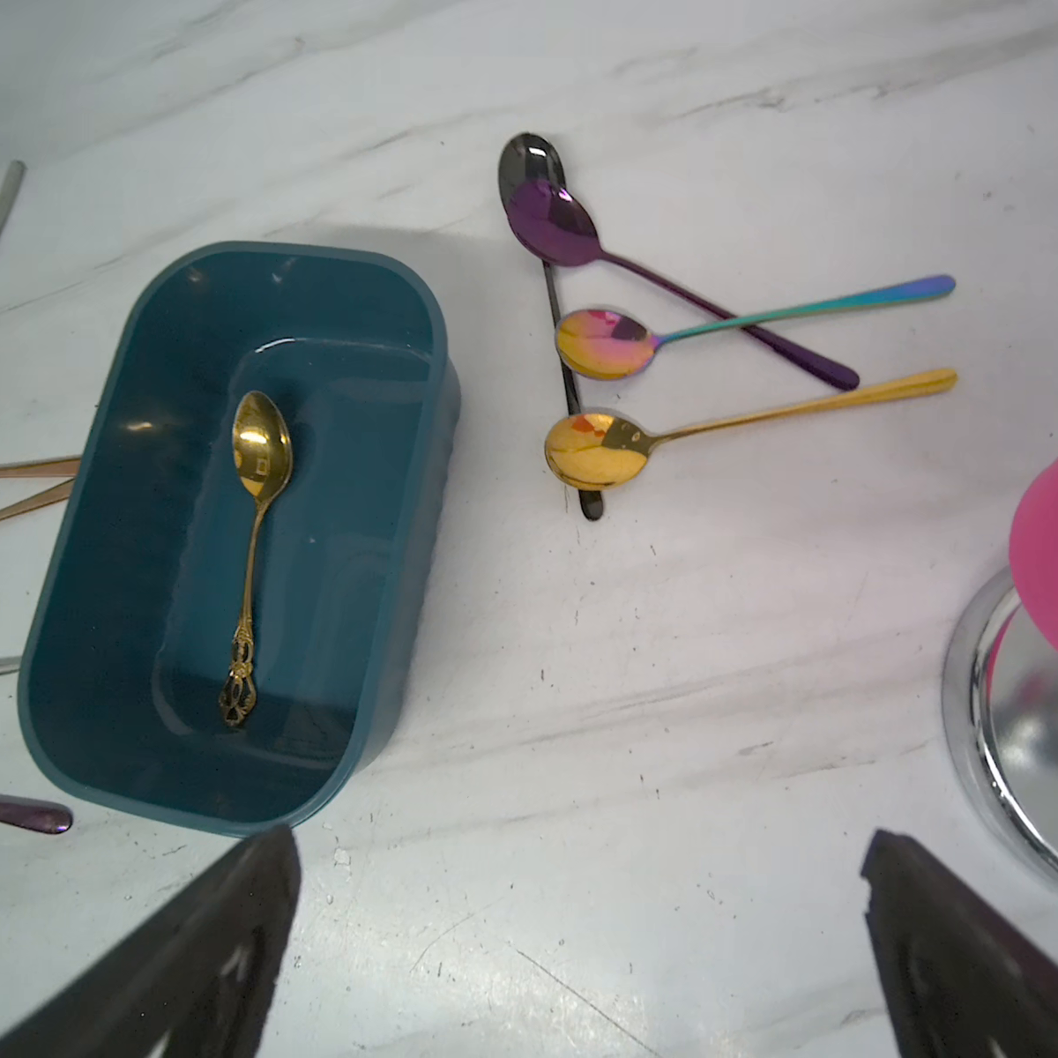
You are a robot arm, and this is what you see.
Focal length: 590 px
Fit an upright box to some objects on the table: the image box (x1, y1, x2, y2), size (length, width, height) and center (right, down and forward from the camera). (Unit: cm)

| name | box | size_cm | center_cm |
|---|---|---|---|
| teal plastic container | [19, 243, 460, 835] | [24.4, 17.5, 6.4] | [-11.9, -0.2, 30.4] |

